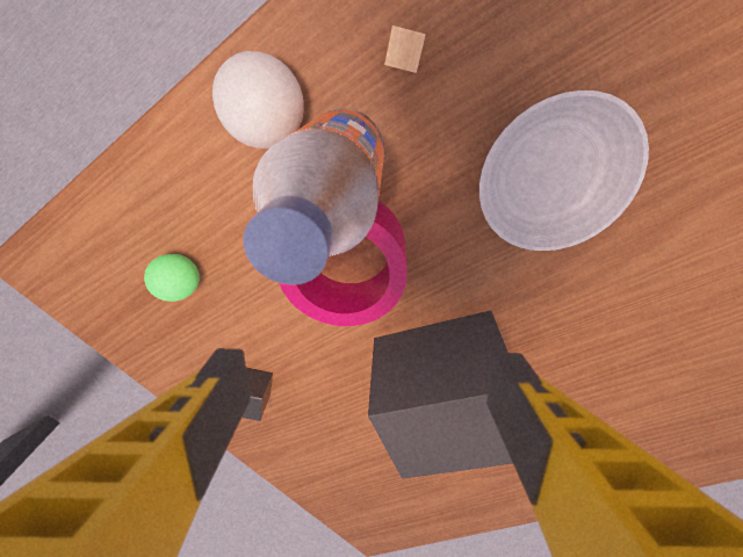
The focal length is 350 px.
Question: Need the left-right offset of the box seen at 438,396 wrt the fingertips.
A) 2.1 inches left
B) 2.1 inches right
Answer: B

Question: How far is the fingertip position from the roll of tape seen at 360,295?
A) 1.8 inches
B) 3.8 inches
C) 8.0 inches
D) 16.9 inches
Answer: C

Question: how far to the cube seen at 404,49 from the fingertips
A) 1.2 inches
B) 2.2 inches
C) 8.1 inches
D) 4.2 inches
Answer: C

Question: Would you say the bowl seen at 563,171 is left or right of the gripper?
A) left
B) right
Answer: B

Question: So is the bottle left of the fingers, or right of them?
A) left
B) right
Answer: A

